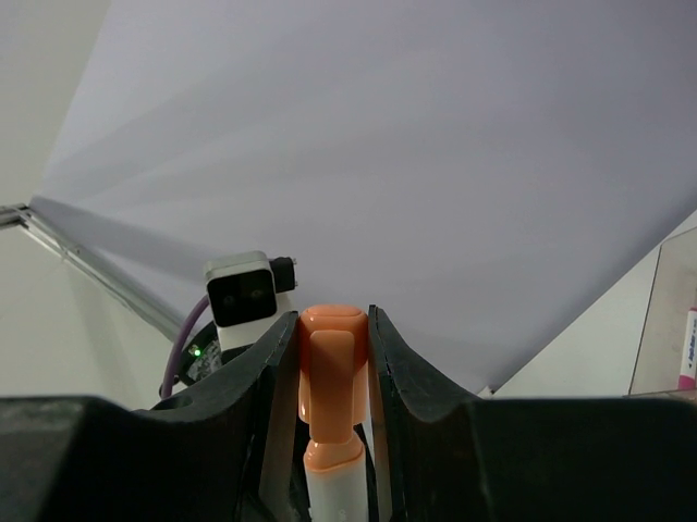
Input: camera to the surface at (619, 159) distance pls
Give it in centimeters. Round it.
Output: 62 cm from the camera.
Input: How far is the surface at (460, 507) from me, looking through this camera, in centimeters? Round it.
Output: Depth: 4 cm.
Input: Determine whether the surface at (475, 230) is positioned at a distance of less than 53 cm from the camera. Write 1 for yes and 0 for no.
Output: 0
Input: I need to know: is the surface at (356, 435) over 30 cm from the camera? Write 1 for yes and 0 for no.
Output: 0
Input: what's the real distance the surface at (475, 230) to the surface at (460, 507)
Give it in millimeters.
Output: Straight line: 686 mm.
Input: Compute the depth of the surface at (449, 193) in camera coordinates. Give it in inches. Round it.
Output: The surface at (449, 193) sits about 27 in away.
